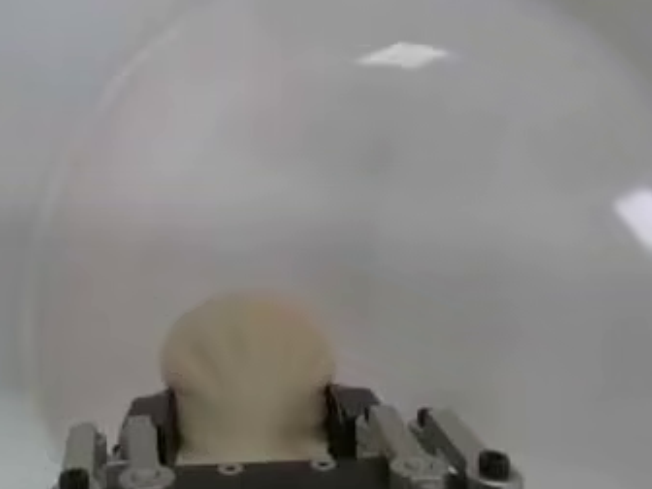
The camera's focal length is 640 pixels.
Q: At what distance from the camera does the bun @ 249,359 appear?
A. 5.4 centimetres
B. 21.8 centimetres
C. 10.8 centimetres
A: B. 21.8 centimetres
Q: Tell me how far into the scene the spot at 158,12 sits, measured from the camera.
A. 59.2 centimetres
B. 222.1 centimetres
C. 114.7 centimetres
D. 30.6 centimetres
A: D. 30.6 centimetres
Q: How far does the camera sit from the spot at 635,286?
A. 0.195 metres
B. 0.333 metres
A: B. 0.333 metres
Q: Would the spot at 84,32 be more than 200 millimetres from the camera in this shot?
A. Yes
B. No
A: A. Yes
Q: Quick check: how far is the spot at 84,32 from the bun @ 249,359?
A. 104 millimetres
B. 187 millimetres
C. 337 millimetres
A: B. 187 millimetres
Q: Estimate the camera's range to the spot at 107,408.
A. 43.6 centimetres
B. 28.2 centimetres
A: B. 28.2 centimetres
